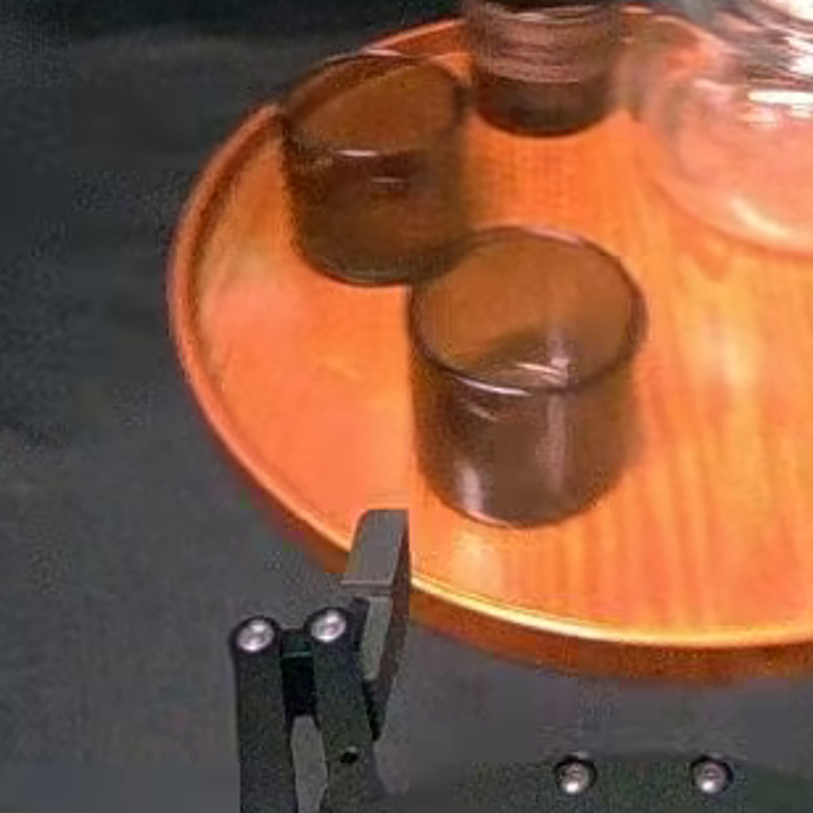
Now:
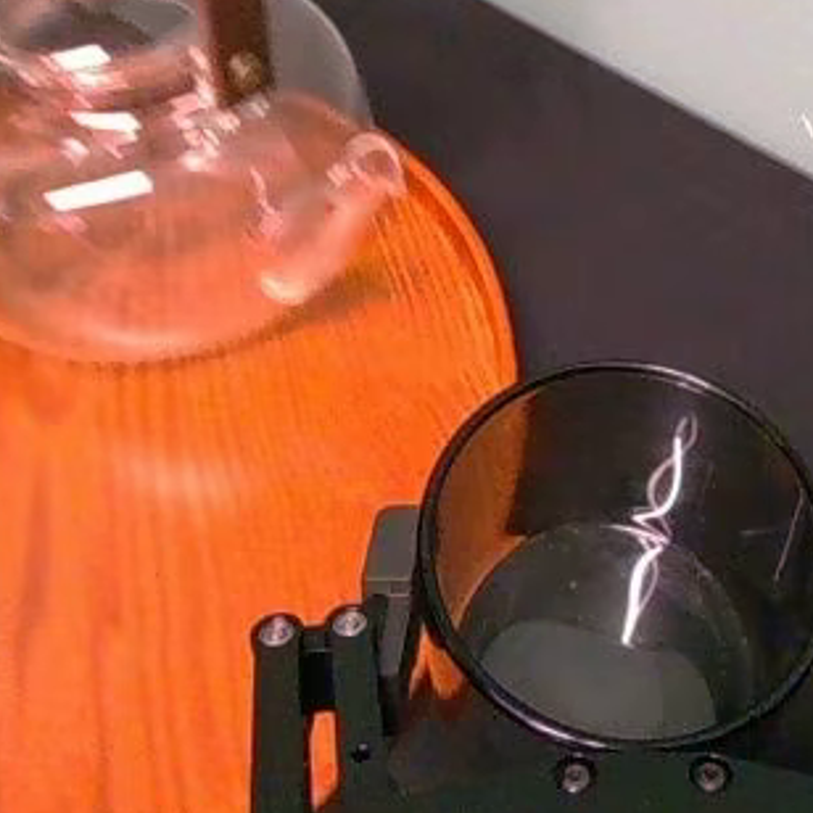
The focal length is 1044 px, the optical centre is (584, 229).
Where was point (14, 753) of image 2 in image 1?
[711, 491]
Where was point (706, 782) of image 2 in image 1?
on the gripper
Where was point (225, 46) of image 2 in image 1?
out of view
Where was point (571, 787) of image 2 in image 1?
on the gripper
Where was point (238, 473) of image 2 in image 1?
out of view
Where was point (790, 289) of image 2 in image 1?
out of view
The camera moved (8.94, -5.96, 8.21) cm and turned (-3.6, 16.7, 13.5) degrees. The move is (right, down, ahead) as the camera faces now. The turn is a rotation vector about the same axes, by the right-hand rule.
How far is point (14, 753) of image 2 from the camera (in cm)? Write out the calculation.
Match in image 1: (711, 491)
Lens distortion: small
Corrected for the turn = (711, 491) rotated by (3.6, -16.7, -13.5) degrees = (457, 422)
Disparity in x = 457 - 14 = 443 px
Pixels from centre = 457 - 584 = -127 px
Depth = (focal length × move right - pixels from centre × move ahead) / disparity = (1044 × 8.94 - (-127) × 8.21) / 443 = (9333.36 - (-1042.67)) / 443 = 10376.03 / 443 = 23.4 cm
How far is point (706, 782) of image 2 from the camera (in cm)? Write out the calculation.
Match in image 1: it moves with the camera, so can't triangulate
Depth ≈ 12.8 cm
